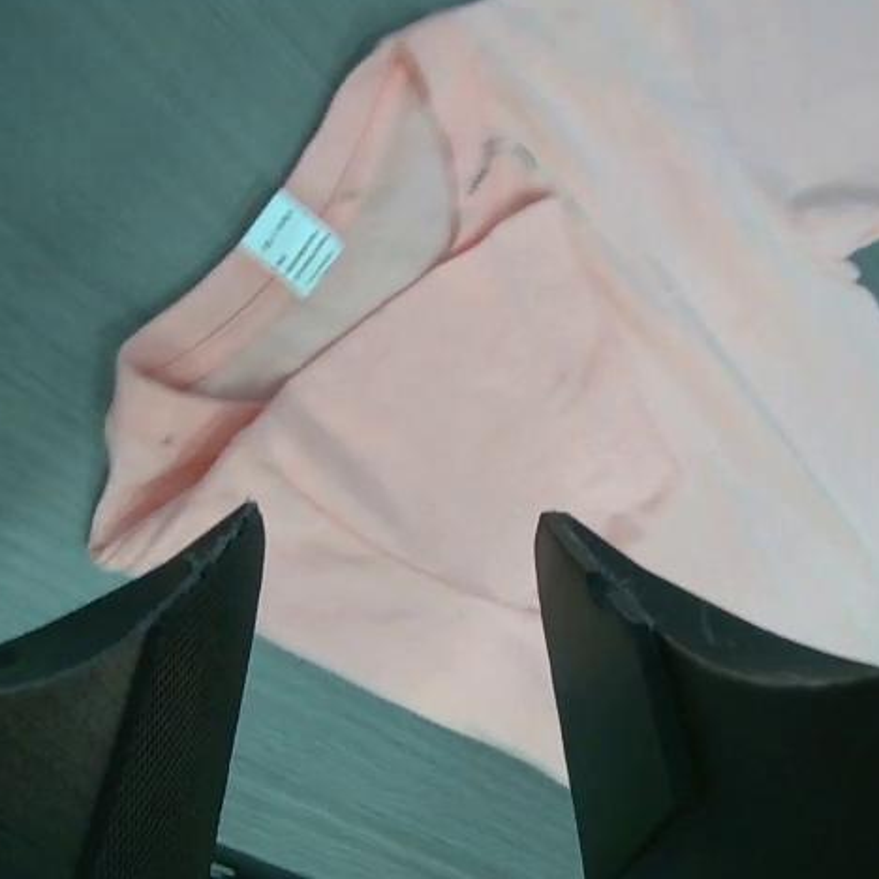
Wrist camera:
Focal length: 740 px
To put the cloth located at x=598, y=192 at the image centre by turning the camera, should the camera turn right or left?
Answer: right
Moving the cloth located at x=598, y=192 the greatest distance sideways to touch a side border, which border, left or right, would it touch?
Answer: left
